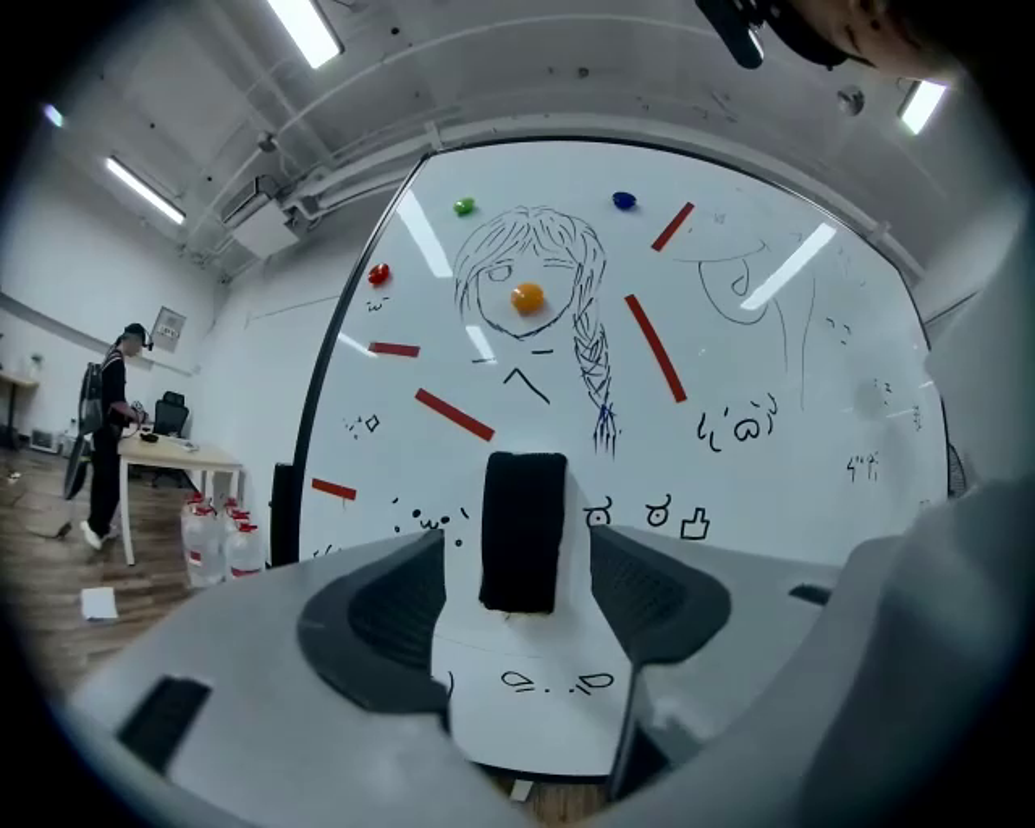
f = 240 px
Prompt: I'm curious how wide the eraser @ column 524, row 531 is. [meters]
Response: About 0.051 m.

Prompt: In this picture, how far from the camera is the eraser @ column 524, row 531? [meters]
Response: 0.146 m from the camera.

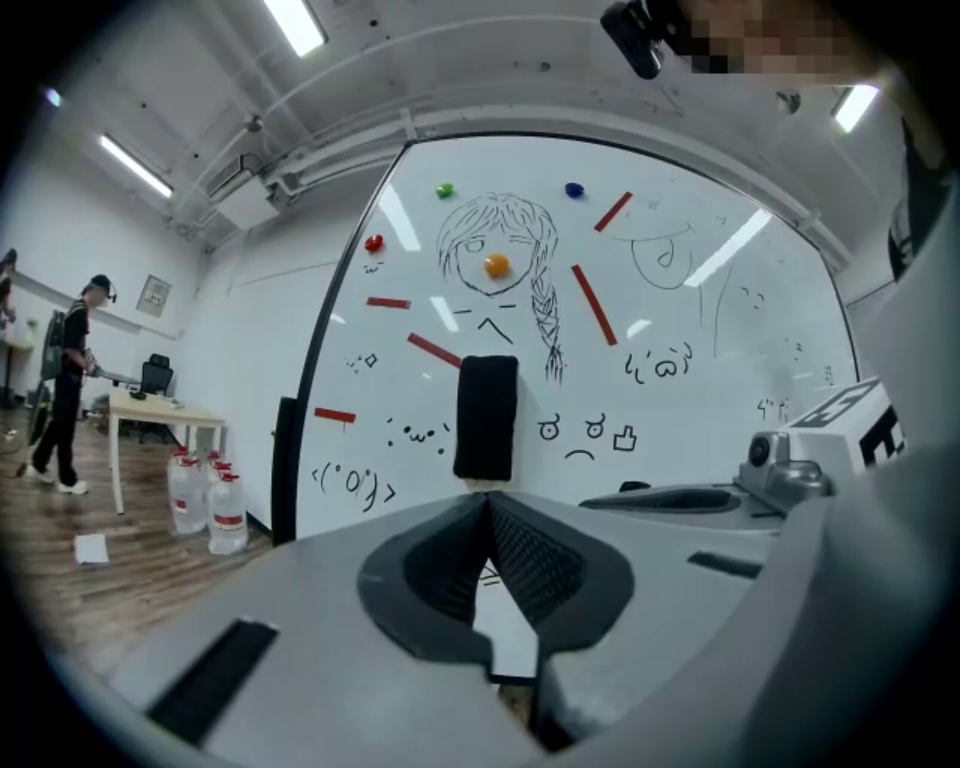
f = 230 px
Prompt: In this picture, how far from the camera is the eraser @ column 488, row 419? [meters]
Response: 0.195 m from the camera.

